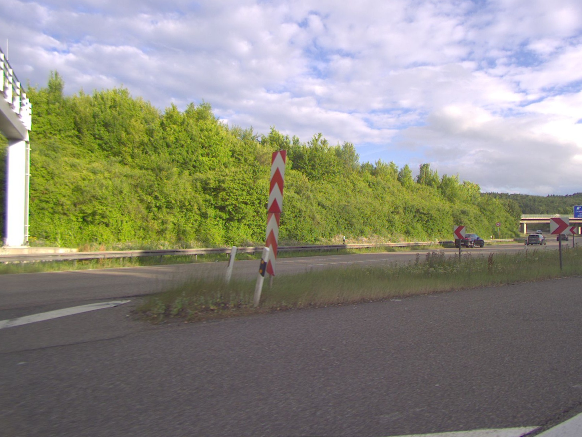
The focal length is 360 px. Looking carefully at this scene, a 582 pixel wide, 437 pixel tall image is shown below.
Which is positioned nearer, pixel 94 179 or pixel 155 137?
pixel 94 179

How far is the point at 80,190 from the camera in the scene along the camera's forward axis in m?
24.5

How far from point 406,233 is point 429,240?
5692mm

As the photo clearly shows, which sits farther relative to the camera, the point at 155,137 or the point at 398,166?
the point at 398,166

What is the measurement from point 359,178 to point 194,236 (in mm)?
30469

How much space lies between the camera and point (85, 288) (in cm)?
854

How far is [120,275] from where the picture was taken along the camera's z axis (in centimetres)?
1183

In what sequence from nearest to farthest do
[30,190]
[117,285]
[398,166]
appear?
[117,285], [30,190], [398,166]

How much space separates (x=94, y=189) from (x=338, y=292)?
21.6 m

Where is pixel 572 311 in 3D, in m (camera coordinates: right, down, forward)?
(4.76, 1.52, 5.74)

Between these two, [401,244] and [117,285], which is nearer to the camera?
[117,285]

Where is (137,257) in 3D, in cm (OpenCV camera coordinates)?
(-853, 209, 2064)

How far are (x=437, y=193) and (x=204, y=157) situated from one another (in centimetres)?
4826

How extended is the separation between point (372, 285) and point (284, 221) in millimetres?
24442

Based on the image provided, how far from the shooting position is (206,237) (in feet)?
85.8

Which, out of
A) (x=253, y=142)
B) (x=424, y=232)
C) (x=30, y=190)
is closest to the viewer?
(x=30, y=190)

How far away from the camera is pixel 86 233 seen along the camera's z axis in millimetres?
22635

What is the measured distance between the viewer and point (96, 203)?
23.2 meters

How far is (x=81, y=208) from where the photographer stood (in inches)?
907

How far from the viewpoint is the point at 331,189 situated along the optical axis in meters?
42.3

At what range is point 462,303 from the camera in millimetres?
6410

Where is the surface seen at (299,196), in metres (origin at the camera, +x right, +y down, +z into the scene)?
(0.90, -2.00, 34.58)

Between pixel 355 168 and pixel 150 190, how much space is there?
34.4 m
